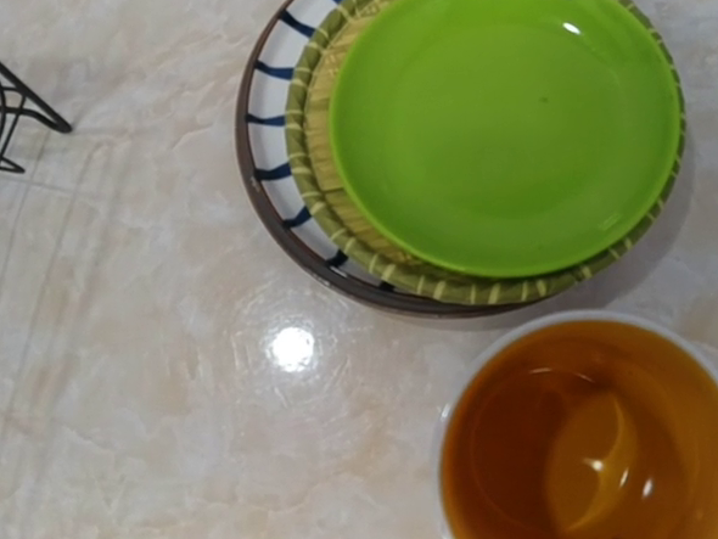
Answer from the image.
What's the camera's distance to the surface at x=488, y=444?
approximately 26.3 centimeters
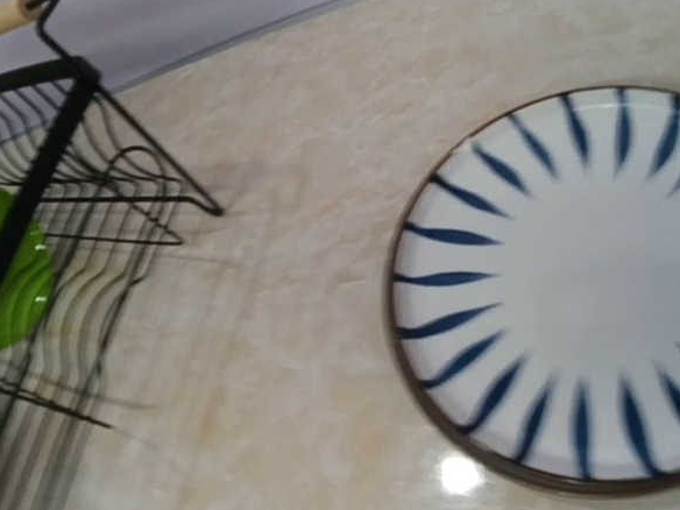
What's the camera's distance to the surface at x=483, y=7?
approximately 40.9 centimeters
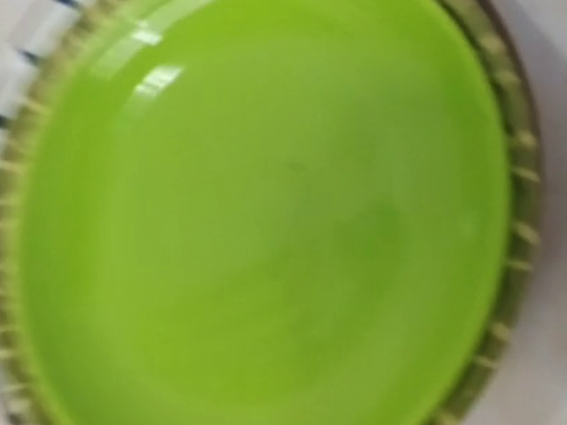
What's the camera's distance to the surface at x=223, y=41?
approximately 19.7 centimeters
